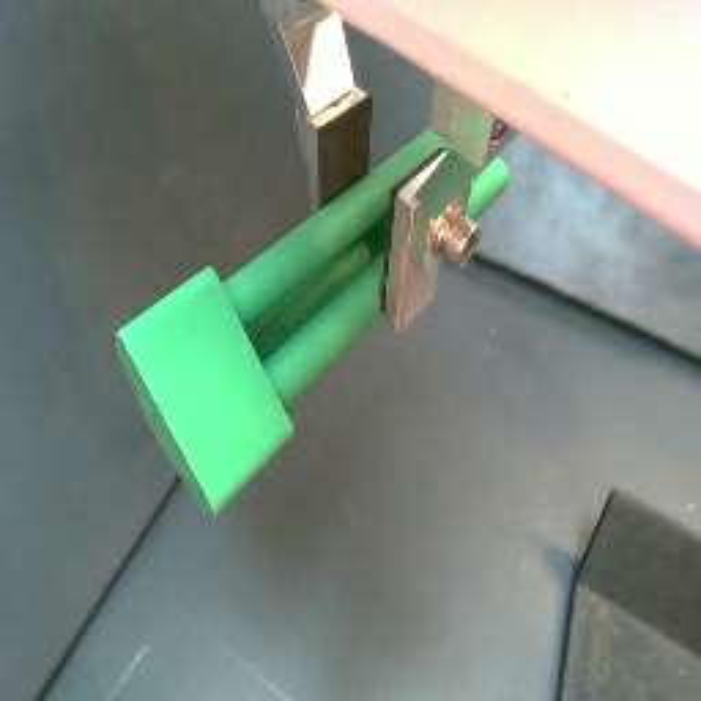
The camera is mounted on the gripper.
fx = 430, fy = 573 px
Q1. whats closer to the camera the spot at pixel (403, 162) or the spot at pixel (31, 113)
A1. spot at pixel (403, 162)

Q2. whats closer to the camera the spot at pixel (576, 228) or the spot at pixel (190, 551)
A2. spot at pixel (190, 551)

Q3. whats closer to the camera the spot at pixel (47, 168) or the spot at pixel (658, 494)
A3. spot at pixel (47, 168)

